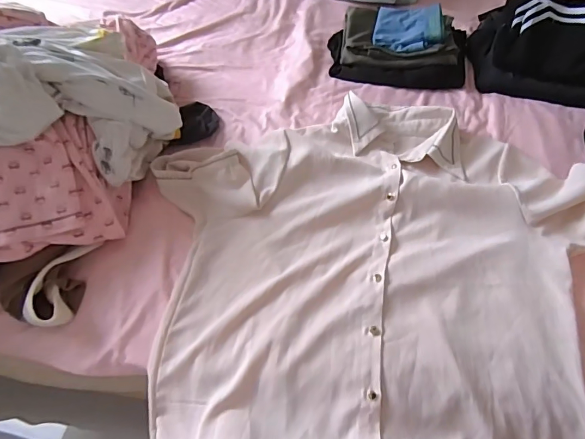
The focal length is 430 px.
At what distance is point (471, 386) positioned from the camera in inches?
20.59

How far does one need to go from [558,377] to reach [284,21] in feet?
2.858

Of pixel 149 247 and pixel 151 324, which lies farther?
pixel 149 247

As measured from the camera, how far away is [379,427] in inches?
20.30

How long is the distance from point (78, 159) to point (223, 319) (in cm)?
30.2

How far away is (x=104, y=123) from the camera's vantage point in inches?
25.06

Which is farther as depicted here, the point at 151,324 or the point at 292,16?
the point at 292,16

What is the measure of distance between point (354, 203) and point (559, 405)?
37.0cm

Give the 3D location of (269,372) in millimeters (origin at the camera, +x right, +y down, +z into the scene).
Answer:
(-25, 184, 550)

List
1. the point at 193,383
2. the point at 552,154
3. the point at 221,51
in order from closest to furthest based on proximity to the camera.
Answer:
the point at 193,383 < the point at 552,154 < the point at 221,51

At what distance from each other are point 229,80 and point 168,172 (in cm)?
26.5

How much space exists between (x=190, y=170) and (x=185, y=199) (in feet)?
0.173

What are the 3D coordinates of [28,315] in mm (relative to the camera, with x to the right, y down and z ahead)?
(-331, 118, 595)

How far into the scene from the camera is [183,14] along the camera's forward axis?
3.418ft

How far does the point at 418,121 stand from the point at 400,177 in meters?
0.140

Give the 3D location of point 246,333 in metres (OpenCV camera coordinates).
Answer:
(-0.057, 0.144, 0.578)

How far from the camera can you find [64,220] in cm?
62.1

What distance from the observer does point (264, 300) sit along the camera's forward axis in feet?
1.954

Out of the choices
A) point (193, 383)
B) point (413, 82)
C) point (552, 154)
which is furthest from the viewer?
point (413, 82)

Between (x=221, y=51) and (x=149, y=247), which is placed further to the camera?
(x=221, y=51)

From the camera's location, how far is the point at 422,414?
0.524 meters

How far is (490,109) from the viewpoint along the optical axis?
0.789 metres

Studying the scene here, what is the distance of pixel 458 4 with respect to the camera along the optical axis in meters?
1.022
